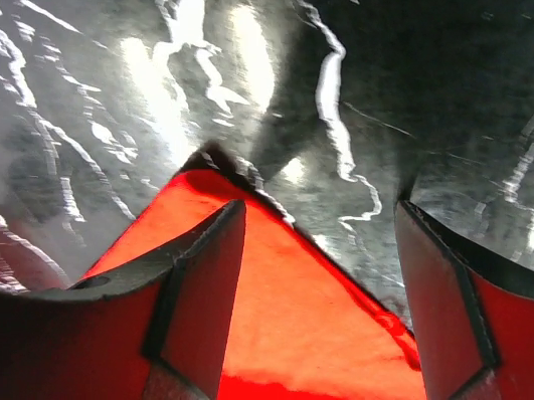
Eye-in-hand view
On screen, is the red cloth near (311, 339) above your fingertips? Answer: Nope
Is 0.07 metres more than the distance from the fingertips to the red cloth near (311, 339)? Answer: Nope
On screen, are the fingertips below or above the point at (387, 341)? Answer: Above
